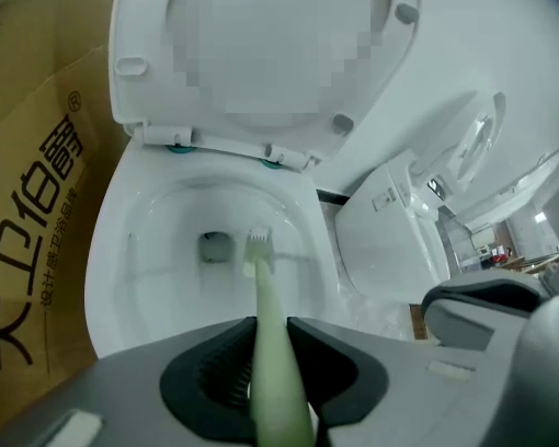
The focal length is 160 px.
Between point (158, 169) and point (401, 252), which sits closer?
point (158, 169)

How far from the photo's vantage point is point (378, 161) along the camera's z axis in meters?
0.688

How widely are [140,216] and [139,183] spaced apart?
0.049 m

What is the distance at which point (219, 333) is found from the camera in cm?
7.1

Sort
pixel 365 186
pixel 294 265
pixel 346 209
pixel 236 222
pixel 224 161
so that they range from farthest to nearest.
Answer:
pixel 346 209 → pixel 365 186 → pixel 236 222 → pixel 294 265 → pixel 224 161

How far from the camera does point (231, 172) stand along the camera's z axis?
27.6 centimetres

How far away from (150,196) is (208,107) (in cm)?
15.2

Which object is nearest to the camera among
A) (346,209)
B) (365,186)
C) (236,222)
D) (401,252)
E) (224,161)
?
(224,161)

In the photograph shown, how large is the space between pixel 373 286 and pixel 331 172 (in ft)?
1.837

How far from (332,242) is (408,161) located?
0.515 meters

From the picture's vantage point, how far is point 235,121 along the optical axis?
0.219 meters

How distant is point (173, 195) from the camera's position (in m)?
0.259

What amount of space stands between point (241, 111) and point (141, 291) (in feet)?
0.977

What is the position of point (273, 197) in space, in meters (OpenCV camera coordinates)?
(-0.011, -0.050, 0.321)

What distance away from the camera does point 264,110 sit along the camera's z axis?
0.218 meters

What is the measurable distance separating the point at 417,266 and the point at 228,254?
62.8 cm

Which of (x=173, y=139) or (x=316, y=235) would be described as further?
(x=316, y=235)

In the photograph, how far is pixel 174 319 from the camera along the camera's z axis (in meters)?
0.215

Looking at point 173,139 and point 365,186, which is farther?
point 365,186

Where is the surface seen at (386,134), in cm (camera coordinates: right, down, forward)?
(41.6, -35.5, 55.9)

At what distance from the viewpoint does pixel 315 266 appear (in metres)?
0.263

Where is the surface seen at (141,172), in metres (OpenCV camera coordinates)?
(-0.199, -0.080, 0.195)

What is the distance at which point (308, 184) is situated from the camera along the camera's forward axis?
13.18 inches
